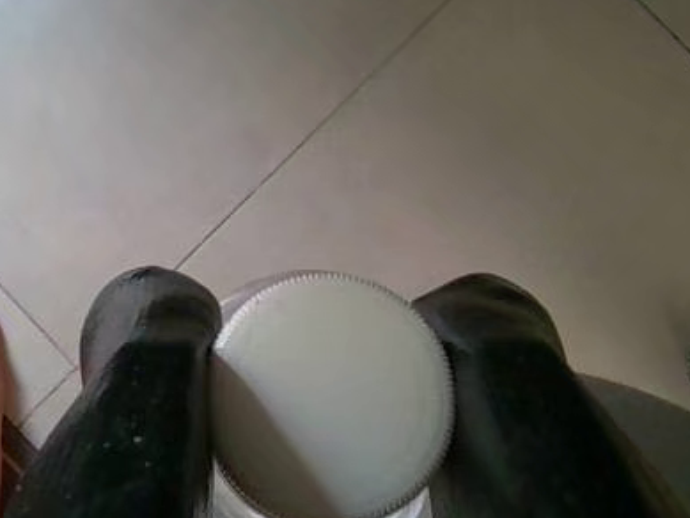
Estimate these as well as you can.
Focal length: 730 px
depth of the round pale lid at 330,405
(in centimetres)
Somewhere near 7.6 cm.
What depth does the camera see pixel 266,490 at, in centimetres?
About 7.3 cm from the camera.
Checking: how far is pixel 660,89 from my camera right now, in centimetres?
The depth is 63.5 cm.
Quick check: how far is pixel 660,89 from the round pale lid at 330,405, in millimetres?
About 637 mm apart.
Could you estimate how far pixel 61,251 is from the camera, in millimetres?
I'd say 657 mm.
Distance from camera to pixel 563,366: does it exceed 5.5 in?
no
